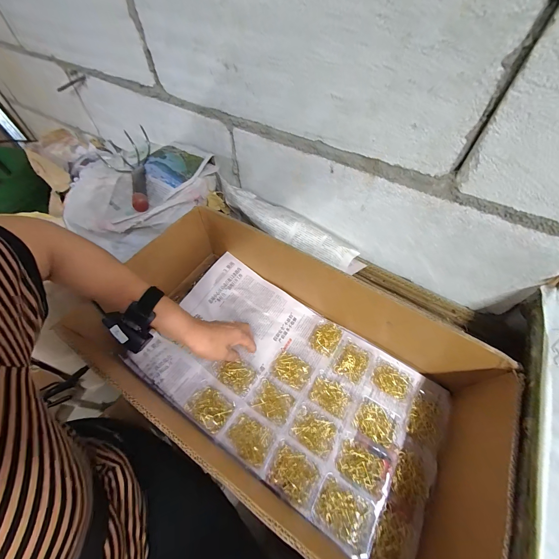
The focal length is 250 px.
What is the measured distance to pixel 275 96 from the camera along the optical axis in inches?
16.76

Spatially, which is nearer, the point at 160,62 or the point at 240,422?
the point at 240,422

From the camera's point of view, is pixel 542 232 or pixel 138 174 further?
pixel 138 174

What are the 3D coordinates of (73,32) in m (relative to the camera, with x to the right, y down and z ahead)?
(-0.470, -0.563, 0.574)

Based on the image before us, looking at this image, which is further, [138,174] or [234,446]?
[138,174]

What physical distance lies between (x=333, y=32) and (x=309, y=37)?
0.128 ft

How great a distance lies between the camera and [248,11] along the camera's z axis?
0.356 m

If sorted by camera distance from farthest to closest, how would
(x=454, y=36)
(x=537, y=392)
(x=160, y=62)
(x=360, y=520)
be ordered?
1. (x=160, y=62)
2. (x=360, y=520)
3. (x=537, y=392)
4. (x=454, y=36)

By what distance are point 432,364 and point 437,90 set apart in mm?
425

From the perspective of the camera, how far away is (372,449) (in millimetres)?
410

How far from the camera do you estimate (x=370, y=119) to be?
1.194ft

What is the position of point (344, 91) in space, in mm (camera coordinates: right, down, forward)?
(93, -269, 359)

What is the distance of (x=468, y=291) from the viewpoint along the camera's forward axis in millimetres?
463

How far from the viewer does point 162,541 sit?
444 millimetres

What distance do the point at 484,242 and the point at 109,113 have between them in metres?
0.982

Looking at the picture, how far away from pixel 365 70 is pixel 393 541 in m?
0.642

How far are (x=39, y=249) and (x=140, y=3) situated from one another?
459mm

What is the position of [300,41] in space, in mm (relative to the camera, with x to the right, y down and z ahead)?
(29, -333, 352)

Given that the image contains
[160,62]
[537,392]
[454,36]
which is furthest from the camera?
[160,62]

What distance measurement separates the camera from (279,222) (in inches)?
20.86

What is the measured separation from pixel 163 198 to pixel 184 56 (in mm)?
263

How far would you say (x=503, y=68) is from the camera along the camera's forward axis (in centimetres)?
26.1

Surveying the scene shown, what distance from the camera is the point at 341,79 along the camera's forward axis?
351 mm
